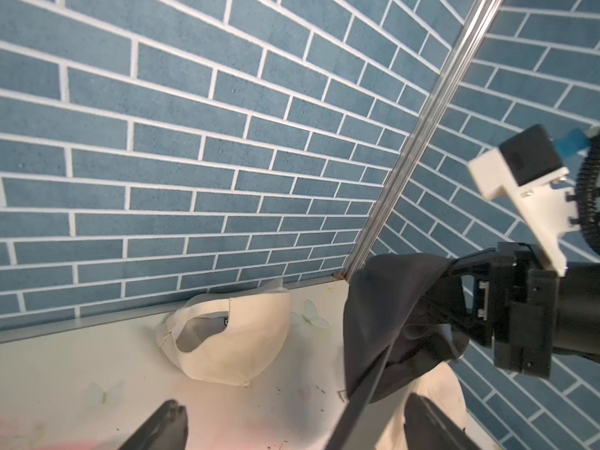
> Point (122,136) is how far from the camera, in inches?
13.5 inches
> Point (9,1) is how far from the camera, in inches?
9.5 inches
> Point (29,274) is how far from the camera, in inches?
14.1 inches
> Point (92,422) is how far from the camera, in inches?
12.7 inches
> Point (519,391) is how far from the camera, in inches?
21.2 inches
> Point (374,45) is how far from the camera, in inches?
19.4 inches
